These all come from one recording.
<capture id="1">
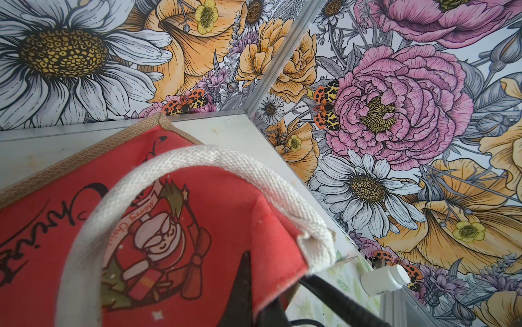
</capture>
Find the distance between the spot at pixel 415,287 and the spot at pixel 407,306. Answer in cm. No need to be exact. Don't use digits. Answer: seven centimetres
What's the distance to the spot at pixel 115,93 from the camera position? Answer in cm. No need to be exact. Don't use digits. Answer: thirty-nine centimetres
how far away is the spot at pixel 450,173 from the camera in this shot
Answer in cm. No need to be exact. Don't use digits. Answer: fifty centimetres
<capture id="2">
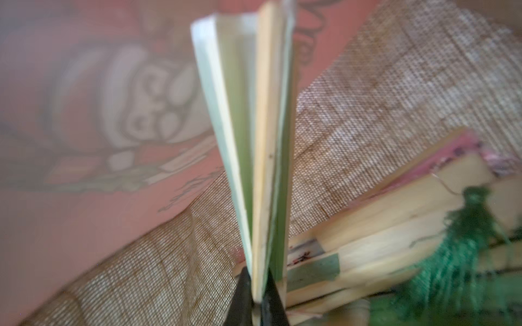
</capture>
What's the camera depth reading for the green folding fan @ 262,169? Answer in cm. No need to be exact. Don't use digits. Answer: seven centimetres
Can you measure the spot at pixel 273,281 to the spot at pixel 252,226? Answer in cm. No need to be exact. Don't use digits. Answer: three centimetres
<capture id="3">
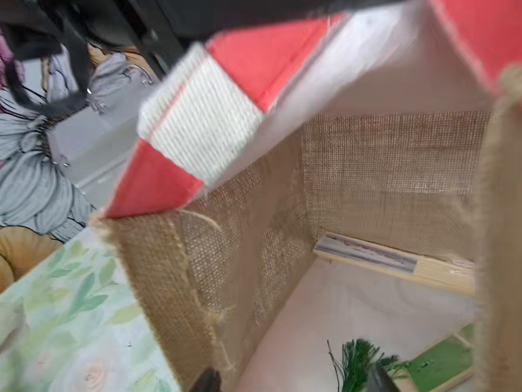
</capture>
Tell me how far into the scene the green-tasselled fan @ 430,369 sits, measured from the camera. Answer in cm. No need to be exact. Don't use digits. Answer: twenty-four centimetres
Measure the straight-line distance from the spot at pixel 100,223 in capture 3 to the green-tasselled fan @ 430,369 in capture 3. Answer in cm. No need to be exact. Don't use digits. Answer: twenty-six centimetres
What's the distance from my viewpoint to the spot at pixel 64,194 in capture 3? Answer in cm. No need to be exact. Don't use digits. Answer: sixty-two centimetres
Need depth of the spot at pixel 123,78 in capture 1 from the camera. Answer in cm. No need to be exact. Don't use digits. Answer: thirty-seven centimetres
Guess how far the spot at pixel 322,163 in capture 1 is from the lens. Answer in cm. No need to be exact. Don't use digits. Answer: seventy centimetres
